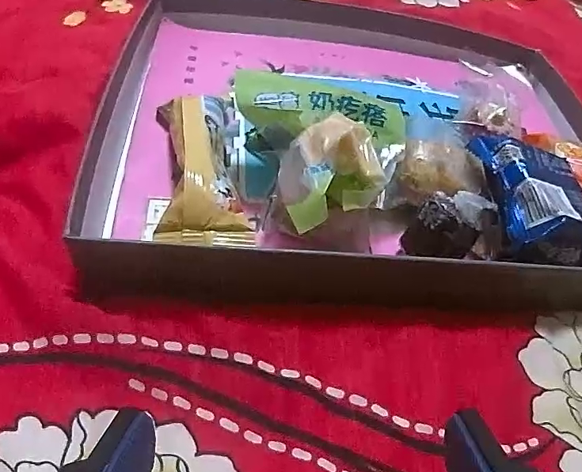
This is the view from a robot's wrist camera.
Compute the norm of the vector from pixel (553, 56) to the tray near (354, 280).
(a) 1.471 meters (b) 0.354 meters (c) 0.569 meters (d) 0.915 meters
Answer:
b
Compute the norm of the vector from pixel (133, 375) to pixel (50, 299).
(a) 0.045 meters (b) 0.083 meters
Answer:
a
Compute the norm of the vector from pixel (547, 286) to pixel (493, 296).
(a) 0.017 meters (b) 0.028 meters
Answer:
b
